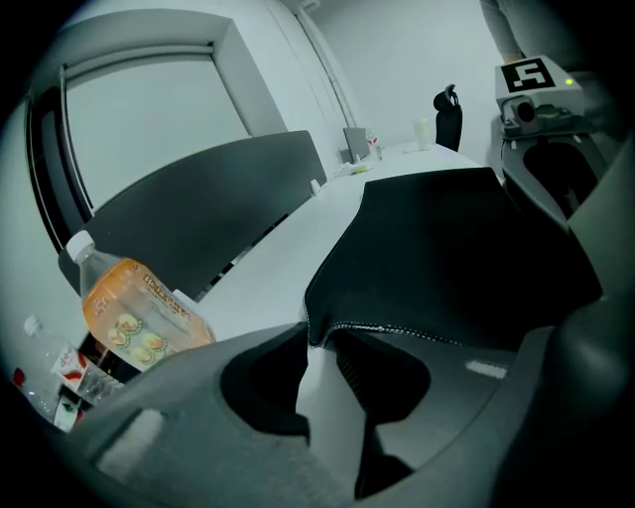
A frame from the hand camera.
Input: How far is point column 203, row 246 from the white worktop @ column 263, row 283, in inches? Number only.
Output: 6.0
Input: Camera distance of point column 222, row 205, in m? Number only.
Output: 0.283
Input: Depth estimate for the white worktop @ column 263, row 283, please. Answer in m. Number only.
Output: 0.233
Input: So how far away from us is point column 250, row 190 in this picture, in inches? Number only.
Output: 13.3
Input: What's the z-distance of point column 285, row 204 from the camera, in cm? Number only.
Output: 44.0
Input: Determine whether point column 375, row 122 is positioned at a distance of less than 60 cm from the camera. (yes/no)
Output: no
